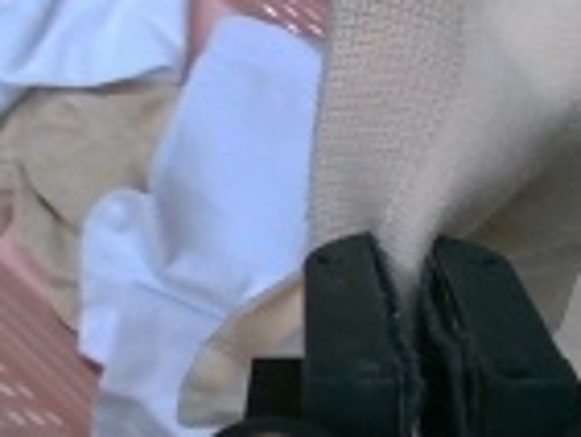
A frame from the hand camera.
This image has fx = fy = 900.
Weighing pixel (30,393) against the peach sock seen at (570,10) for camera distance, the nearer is the peach sock seen at (570,10).
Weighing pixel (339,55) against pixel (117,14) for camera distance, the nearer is pixel (339,55).
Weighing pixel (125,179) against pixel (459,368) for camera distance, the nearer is pixel (459,368).
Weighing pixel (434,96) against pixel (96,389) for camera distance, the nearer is pixel (434,96).
